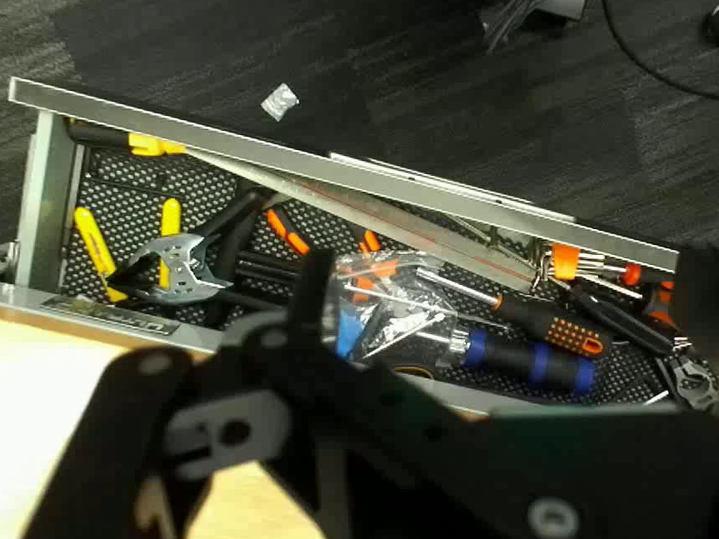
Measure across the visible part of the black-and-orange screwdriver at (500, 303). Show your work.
Real size ≈ 18.4 cm
Edges: (418, 270), (608, 346)
Size in pixels = √((608 - 418)² + (346 - 270)²) = 205 px
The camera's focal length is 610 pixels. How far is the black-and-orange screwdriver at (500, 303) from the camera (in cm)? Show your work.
Distance = focal length · real size / size in pixels = 610 · 18.4 / 205 = 54.8 cm
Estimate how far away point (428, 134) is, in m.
1.324
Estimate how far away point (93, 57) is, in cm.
127.0
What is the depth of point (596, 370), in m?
0.563
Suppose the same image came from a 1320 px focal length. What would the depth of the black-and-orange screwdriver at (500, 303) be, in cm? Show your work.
Distance = focal length · real size / size in pixels = 1320 · 18.4 / 205 = 118.5 cm
